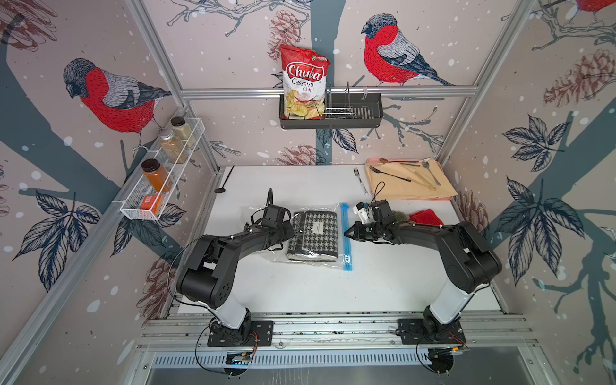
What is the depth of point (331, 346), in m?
0.732
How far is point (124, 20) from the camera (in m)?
0.713
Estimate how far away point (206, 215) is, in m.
1.075
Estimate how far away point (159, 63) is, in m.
0.846
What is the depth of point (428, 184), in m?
1.149
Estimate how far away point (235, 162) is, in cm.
126.3
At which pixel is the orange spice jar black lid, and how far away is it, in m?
(157, 177), 0.680 m
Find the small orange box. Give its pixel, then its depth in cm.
(150, 202), 68.4 cm
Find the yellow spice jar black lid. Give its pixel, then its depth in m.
(180, 129), 0.819 m
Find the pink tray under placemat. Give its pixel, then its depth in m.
(369, 162), 1.254 m
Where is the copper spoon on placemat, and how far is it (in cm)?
(383, 160), 124.1 cm
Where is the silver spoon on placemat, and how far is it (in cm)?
(425, 164), 122.9 cm
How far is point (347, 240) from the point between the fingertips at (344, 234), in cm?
2.5
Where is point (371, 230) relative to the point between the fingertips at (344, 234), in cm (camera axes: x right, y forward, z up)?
8.0, -11.2, 3.7
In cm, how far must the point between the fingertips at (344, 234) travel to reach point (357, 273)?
15.2
